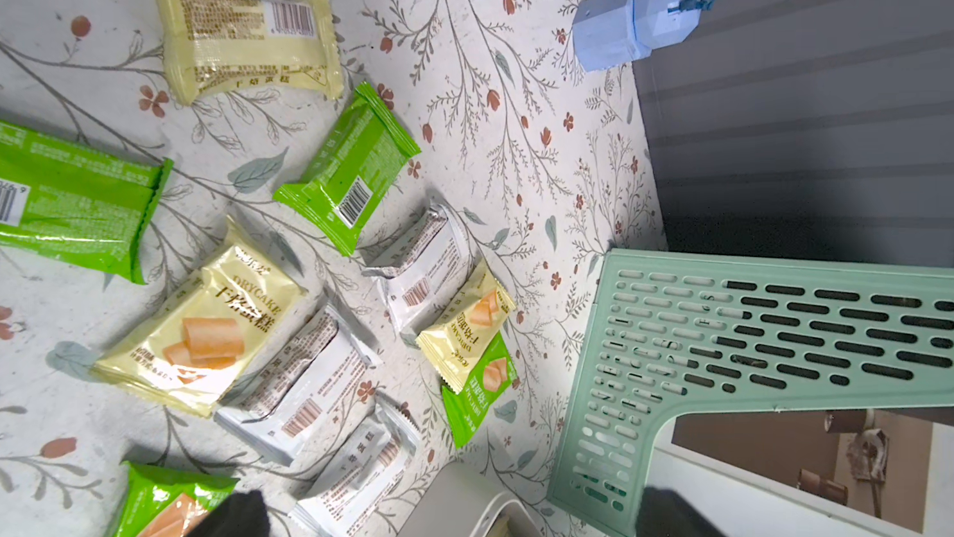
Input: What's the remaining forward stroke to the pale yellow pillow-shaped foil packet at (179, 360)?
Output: 9 cm
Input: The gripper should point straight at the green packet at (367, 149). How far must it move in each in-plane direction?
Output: left: 5 cm / up: 3 cm
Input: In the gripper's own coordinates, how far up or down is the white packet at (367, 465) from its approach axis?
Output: down: 13 cm
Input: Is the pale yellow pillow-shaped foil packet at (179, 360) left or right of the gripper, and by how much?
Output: left: 12 cm
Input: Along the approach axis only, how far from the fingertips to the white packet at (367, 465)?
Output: 12 cm
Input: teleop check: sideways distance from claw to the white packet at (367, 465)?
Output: left: 5 cm
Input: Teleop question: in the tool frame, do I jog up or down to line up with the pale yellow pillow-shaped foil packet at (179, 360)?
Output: down
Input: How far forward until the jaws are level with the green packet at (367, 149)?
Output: 19 cm
